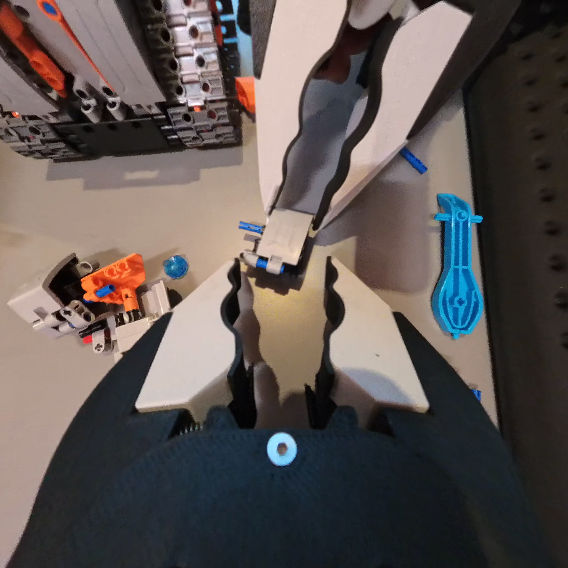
distance camera to the point at 171,166 (cm): 19
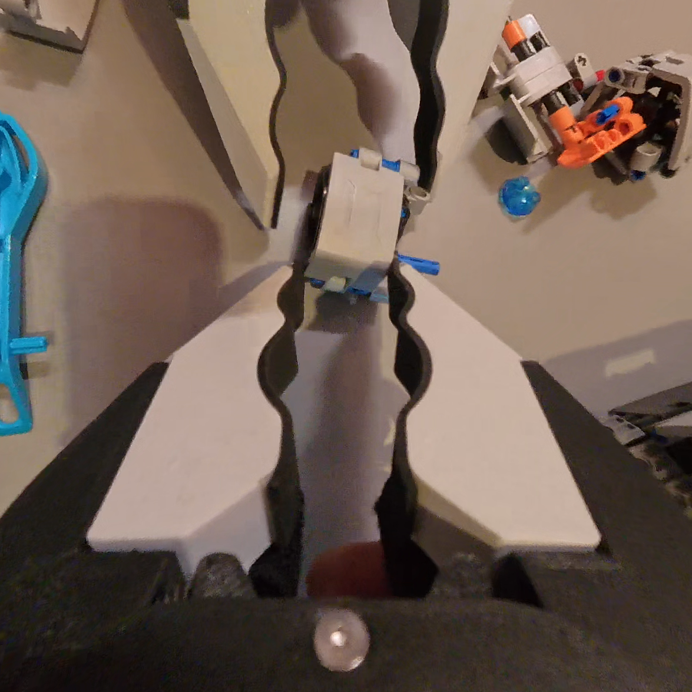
distance camera to the point at 434,20 (cm): 12
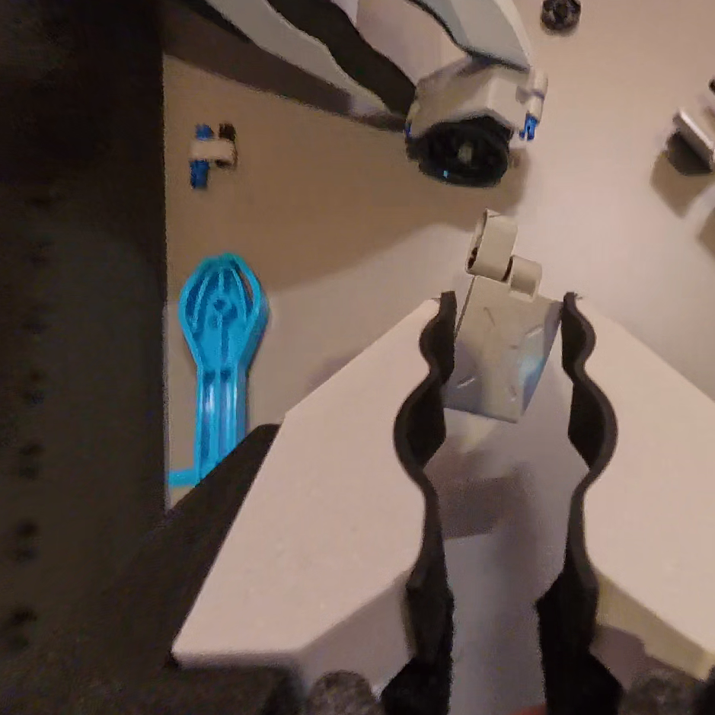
distance camera to the point at 135,461 (cm): 20
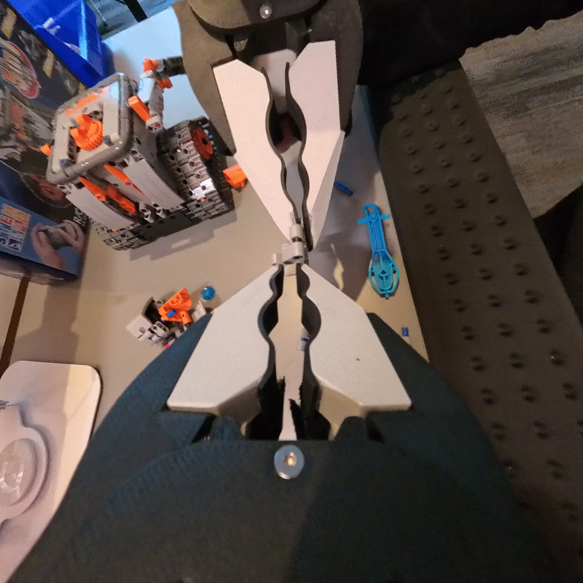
distance camera to the point at 110,277 (cm): 32
